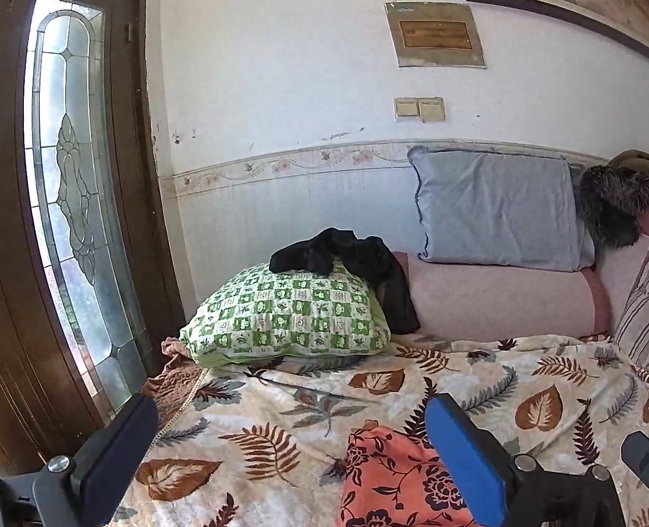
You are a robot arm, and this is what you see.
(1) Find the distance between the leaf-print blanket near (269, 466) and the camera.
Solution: ~0.448 m
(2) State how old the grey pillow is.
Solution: Can't tell from the photo.
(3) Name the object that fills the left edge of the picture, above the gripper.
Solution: It is a dark wooden door with a patterned glass panel.
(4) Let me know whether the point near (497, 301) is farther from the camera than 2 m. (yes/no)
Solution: no
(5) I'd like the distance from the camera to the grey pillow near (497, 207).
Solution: ~0.864 m
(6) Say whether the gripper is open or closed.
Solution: It is open.
